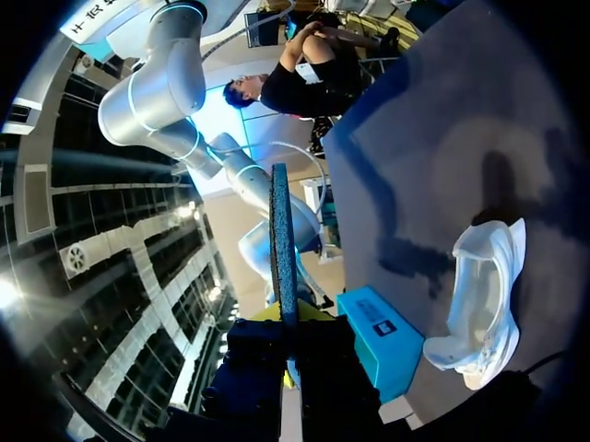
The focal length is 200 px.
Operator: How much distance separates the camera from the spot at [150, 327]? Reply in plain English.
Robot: It's 3.35 m away.
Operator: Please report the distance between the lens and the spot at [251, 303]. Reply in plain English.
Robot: I'd say 2.54 m.
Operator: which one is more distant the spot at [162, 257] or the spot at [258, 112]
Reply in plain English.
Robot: The spot at [162, 257] lies farther out.
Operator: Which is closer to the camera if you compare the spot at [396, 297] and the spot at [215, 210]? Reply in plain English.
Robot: That's the spot at [396, 297].
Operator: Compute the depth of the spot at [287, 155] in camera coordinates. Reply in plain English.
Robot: I'd say 1.96 m.
